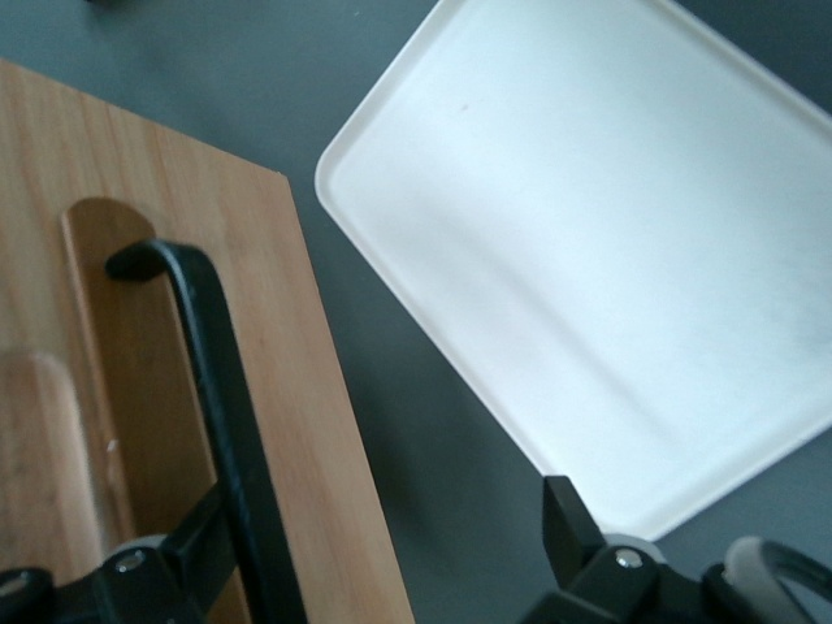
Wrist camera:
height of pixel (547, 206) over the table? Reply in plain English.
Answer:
It's 0.0 centimeters up.
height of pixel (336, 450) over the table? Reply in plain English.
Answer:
Its height is 18.1 centimeters.
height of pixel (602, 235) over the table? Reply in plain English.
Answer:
Its height is 0.0 centimeters.
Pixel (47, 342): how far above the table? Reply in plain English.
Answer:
Its height is 27.9 centimeters.
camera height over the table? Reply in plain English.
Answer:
It's 36.0 centimeters up.
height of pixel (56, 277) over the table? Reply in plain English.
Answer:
It's 27.2 centimeters up.
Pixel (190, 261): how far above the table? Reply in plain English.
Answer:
Its height is 26.2 centimeters.
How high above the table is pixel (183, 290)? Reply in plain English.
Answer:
It's 26.7 centimeters up.
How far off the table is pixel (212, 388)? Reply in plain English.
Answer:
Its height is 27.0 centimeters.
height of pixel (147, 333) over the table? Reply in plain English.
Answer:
It's 25.2 centimeters up.
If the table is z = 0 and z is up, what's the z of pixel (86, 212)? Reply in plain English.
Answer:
It's 26.1 centimeters up.
